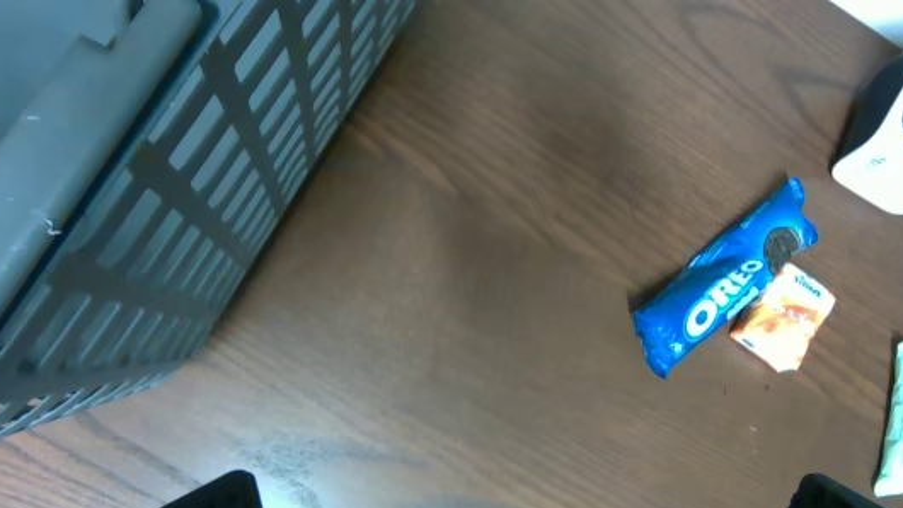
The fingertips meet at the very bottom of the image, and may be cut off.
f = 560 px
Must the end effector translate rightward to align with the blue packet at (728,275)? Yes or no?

yes

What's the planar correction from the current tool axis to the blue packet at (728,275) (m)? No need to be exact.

right: 0.15 m; down: 0.09 m

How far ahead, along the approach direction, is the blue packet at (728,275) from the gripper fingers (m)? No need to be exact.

0.31 m

